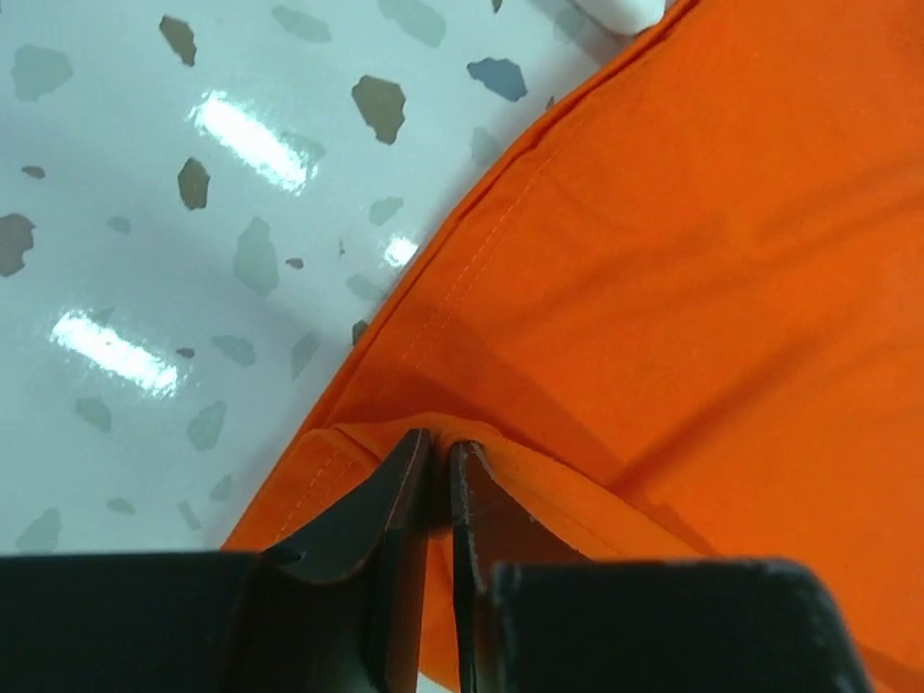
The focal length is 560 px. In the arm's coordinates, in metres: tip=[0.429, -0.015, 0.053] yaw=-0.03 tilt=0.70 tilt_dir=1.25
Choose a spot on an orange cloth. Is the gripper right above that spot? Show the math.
Orange cloth: pixel (669, 303)
Spot straight below the gripper: (413, 400)
Gap right in the picture ≈ 0.092 m
Gap up in the picture ≈ 0.032 m
Picture right, in the arm's axes = (cos(yaw), sin(yaw)) = (cos(-0.03), sin(-0.03)) = (1.000, -0.030)
Picture up, in the arm's axes = (-sin(yaw), cos(yaw)) = (0.030, 1.000)
Move = gap right * picture right + gap up * picture up = 0.092 * (1.000, -0.030) + 0.032 * (0.030, 1.000) = (0.093, 0.029) m
New position = tip + move = (0.429, -0.015) + (0.093, 0.029) = (0.522, 0.014) m
Distance to move = sqrt(0.093^2 + 0.029^2) = 0.097 m
Lined up (within 0.02 m)? 0.097 >= 0.02, so no
